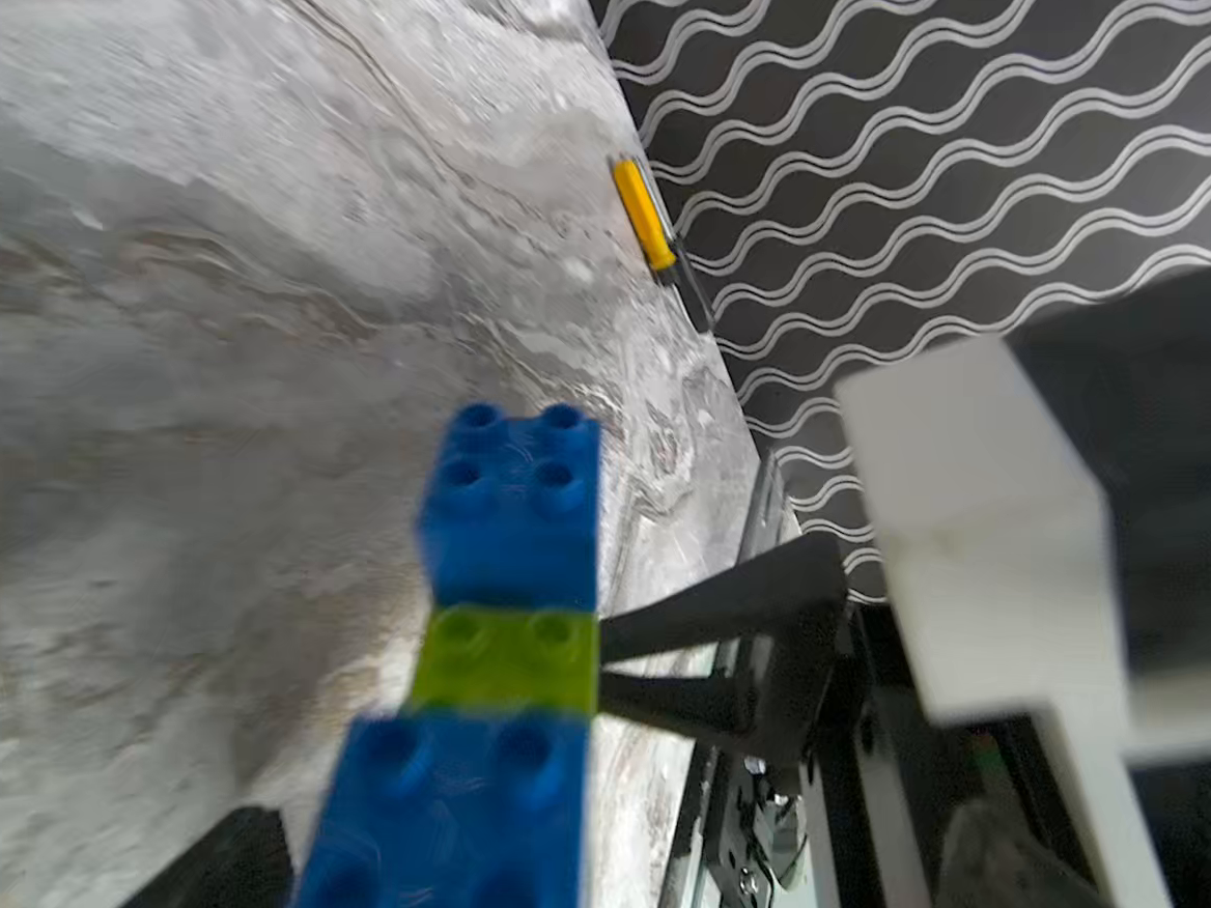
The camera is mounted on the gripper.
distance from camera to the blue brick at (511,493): 12.6 centimetres
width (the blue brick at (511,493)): 3.1 centimetres
